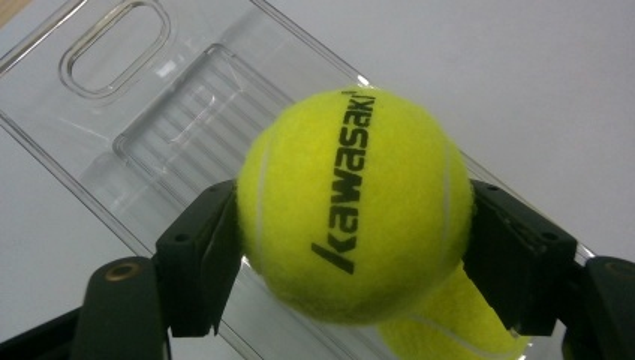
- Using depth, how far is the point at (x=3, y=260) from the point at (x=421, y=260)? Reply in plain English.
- The segment joining the point at (x=3, y=260) and the point at (x=421, y=260) has a length of 0.230 m.
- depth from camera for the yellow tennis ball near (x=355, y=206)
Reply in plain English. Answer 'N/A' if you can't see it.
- The distance from the camera to the yellow tennis ball near (x=355, y=206) is 0.059 m.
